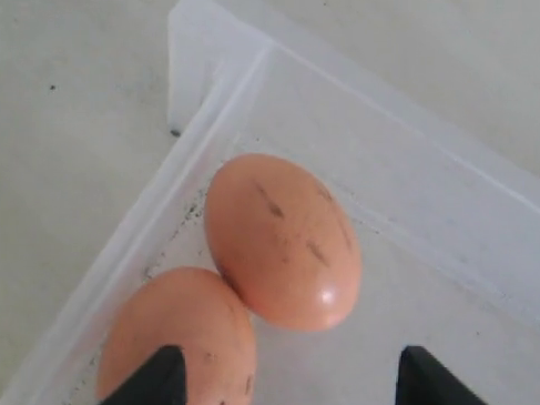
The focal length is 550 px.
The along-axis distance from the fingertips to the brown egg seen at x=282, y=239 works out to 4 centimeters.
